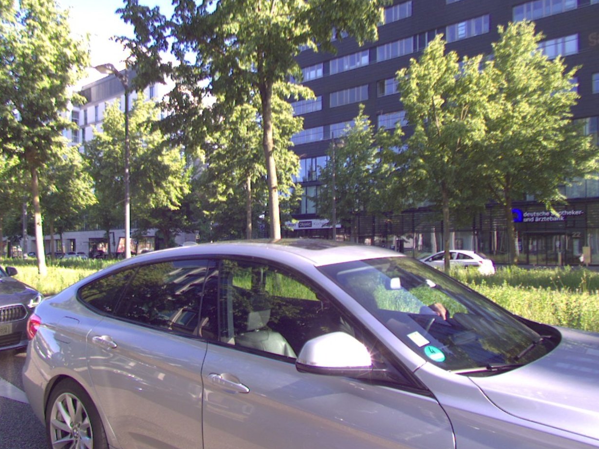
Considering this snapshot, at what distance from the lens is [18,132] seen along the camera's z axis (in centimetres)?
1461

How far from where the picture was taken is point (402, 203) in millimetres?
20361

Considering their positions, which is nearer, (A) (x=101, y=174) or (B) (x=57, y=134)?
(B) (x=57, y=134)

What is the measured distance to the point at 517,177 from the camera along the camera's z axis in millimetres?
27828

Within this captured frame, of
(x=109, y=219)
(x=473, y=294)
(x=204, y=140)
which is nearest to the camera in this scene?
(x=473, y=294)

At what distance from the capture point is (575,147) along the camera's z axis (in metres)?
26.9

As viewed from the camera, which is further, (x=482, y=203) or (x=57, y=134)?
(x=482, y=203)

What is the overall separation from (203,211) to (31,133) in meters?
25.5

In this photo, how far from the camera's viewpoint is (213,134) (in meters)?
10.9

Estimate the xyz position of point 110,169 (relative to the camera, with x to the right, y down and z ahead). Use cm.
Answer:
(-1167, -332, 2867)

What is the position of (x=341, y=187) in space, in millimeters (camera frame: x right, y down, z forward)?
(2701, -2377, 33075)

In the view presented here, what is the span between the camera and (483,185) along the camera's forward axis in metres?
31.2

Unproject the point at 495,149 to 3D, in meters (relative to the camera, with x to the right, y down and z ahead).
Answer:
(7.45, -2.81, 19.98)

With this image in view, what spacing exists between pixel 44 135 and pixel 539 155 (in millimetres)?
26664

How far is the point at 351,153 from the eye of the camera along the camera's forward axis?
33757mm

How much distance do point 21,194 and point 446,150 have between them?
1224 inches

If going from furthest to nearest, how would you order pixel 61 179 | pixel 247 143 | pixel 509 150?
1. pixel 61 179
2. pixel 247 143
3. pixel 509 150

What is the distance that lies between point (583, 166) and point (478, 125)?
45.2 feet

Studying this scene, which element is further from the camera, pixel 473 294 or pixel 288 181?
pixel 288 181

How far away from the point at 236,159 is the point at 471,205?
13.1 meters

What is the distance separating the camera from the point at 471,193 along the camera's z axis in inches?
1106

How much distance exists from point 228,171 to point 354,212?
1207 cm

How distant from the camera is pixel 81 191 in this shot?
36.5 m
